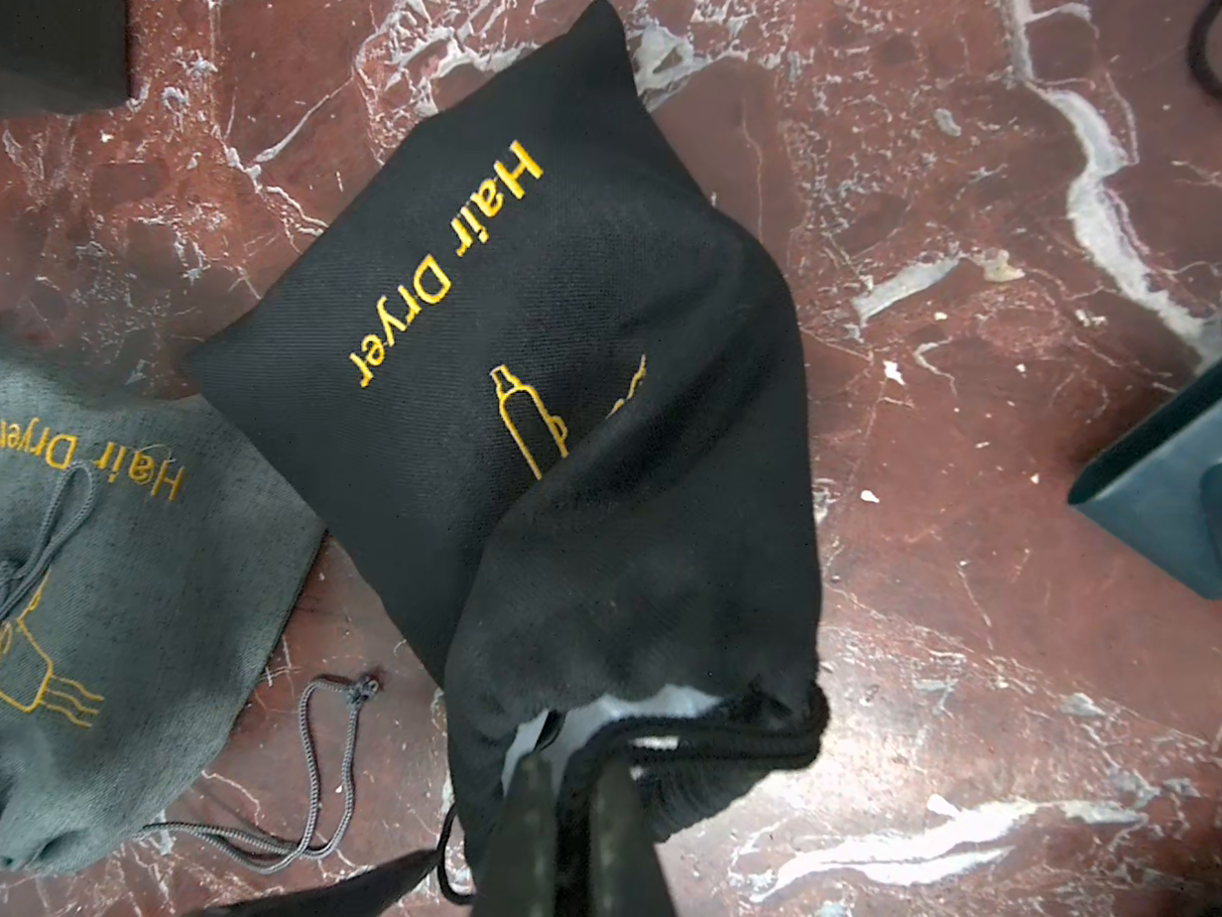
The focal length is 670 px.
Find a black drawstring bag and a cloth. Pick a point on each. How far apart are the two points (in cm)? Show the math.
Black drawstring bag: pixel (508, 375), depth ≈ 21.2 cm
Cloth: pixel (111, 536), depth ≈ 26.0 cm
Gap in the image plane ≈ 16.8 cm
Depth gap = 26.0 − 21.2 = 4.8 cm
Distance = √(gap in the image plane² + depth gap²) = √(16.8² + 4.8²) = 17.5 cm
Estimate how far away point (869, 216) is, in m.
0.23
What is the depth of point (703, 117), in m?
0.24
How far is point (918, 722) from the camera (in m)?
0.23
